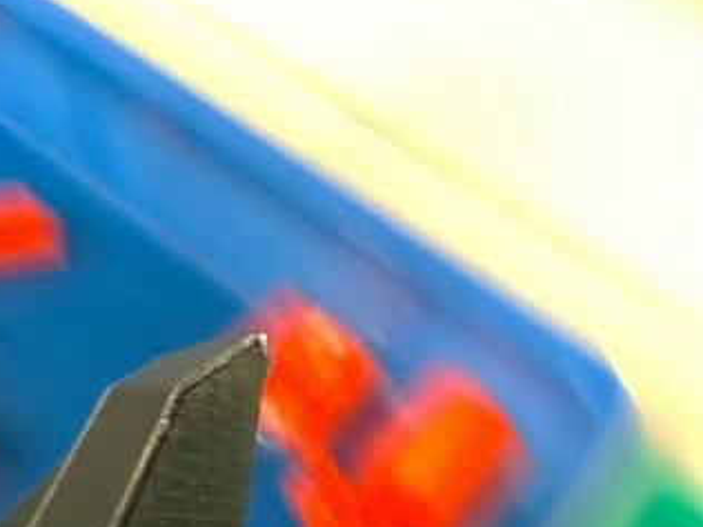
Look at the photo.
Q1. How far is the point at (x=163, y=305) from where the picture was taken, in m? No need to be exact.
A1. About 0.26 meters

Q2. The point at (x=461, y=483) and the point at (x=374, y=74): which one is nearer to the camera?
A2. The point at (x=461, y=483)

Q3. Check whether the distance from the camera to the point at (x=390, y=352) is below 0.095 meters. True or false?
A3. False

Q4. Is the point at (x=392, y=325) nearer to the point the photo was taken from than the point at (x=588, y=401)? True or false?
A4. False

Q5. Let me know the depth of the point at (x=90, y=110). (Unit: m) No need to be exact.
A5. About 0.27 meters

